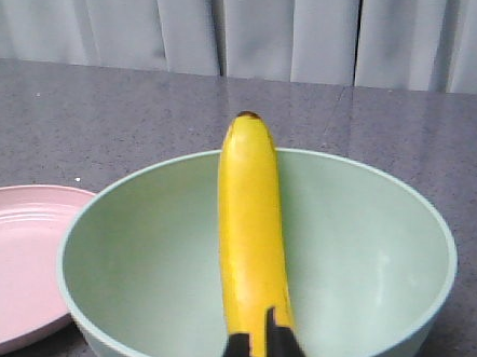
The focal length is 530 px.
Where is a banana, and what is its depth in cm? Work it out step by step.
Pixel: (249, 210)
Endpoints: (219, 241), (281, 234)
Span in pixels = √((281 - 219)² + (241 - 234)²) = 62 px
Real span ≈ 3.8 cm
Depth = focal length · real span / span in pixels = 530 · 3.8 / 62 = 32.5 cm
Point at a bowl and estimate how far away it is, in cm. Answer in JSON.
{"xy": [371, 255], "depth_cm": 33.8}
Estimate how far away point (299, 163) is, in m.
0.360
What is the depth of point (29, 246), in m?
0.434
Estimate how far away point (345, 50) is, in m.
0.743
